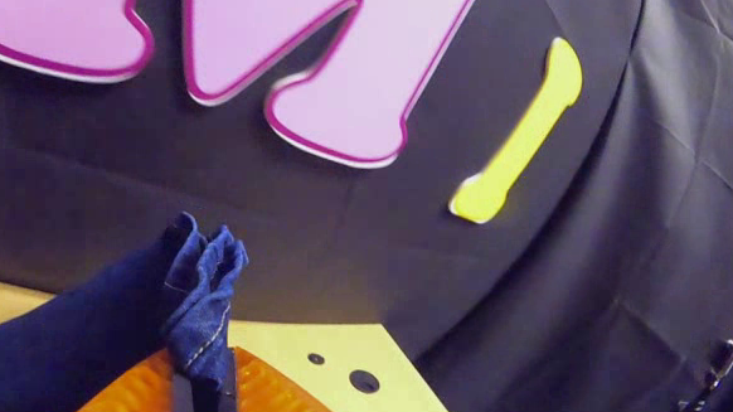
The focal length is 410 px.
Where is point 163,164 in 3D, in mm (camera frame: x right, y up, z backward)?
(-152, 35, -273)

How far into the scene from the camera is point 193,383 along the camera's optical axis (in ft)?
0.341

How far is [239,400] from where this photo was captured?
0.327ft

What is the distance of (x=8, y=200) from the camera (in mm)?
227

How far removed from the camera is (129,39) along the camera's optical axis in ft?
0.605

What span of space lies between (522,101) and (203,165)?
1.141ft

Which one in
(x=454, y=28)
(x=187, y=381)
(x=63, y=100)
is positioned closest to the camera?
(x=187, y=381)

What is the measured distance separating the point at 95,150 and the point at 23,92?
2.90 inches

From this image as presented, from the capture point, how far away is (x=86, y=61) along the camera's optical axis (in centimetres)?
17.8

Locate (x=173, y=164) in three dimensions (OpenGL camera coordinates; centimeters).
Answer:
(-14.5, 3.5, -27.8)

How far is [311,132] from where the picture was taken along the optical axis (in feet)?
0.954

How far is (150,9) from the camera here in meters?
0.181

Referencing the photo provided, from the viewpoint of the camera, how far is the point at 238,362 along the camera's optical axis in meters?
0.120

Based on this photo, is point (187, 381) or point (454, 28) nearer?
point (187, 381)

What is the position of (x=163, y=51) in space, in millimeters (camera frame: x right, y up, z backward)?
(-119, 109, -206)

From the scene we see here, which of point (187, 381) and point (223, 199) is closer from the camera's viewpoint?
point (187, 381)

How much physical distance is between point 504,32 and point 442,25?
0.092 m

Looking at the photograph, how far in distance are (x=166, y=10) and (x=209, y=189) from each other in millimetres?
171

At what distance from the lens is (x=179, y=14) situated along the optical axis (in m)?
0.194

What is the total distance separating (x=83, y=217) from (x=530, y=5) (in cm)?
49.5

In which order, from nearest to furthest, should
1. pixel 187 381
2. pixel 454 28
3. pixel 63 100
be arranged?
1. pixel 187 381
2. pixel 63 100
3. pixel 454 28

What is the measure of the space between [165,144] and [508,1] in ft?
1.139

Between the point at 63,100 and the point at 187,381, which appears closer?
the point at 187,381
